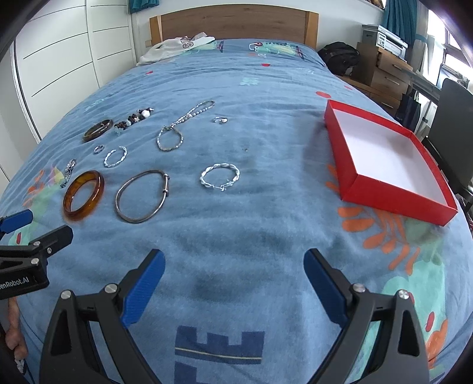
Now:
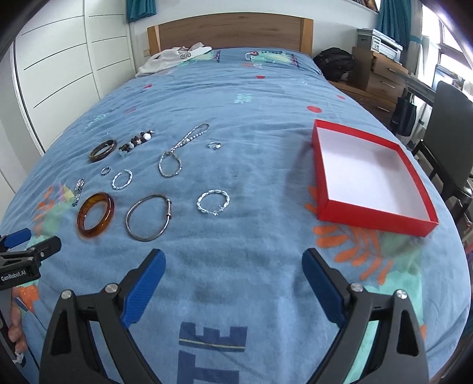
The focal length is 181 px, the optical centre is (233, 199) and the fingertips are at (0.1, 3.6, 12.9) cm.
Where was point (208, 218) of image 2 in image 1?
[214, 194]
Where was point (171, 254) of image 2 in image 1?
[166, 238]
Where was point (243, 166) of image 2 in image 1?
[254, 140]
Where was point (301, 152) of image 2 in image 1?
[315, 131]
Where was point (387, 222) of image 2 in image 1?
[412, 206]
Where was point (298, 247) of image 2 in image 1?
[323, 229]
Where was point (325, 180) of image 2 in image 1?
[349, 155]
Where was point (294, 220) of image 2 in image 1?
[316, 198]
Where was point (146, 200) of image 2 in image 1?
[140, 176]
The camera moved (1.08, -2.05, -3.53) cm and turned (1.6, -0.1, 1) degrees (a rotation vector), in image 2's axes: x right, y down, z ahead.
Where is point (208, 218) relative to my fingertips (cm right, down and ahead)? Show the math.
Same point in image 1: (214, 194)
Lens distortion: small
Corrected for the turn = (214, 194) rotated by (-1.6, 0.1, -1) degrees = (214, 199)
Shift in y = 199 - 218 = -19 px
Pixels from centre = 199 - 199 = 0 px
Depth = (focal length · move down - pixels from centre · move ahead) / shift = (181 · (-2.05) - 0 · (-3.53)) / (-19) = (-371.05 - 0) / (-19) = -371.05 / (-19) = 19.5 cm
Right of the camera = (x - centre x) · depth / focal length = (208 - 233) · 19.5 / 181 = -2.7 cm
Down from the camera = (y - centre y) · depth / focal length = (218 - 199) · 19.5 / 181 = 2.0 cm
Offset = (right, down, depth) - fingertips = (-2.7, 2.0, 19.5) - (0.1, 3.6, 12.9) = (-2.8, -1.6, 6.6) cm
If I closed now, would that point be between the fingertips? no
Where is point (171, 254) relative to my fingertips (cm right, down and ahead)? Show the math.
Same point in image 1: (166, 238)
Lens distortion: too large to triangulate
Estimated depth ≈ 17.5 cm
Right of the camera ≈ -6.5 cm
Down from the camera ≈ 5.8 cm
Offset = (right, down, depth) - fingertips = (-6.5, 5.8, 17.5) - (0.1, 3.6, 12.9) = (-6.6, 2.2, 4.6) cm
If I closed now, would that point be between the fingertips? no
